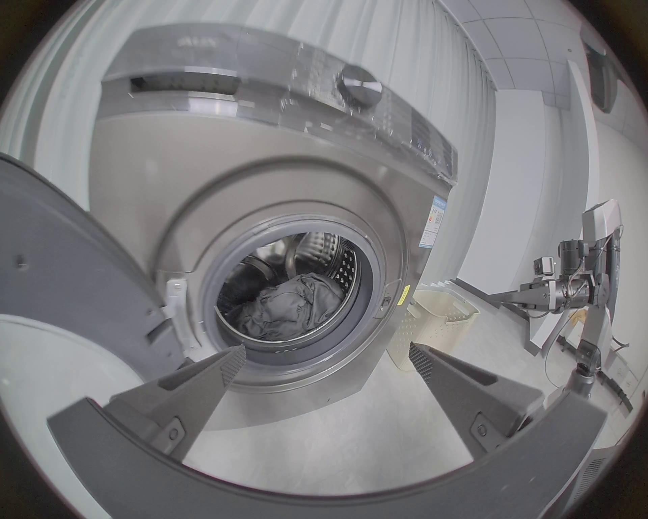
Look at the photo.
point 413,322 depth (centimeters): 67.1
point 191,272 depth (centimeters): 18.7
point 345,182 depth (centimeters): 22.3
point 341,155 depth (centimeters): 19.7
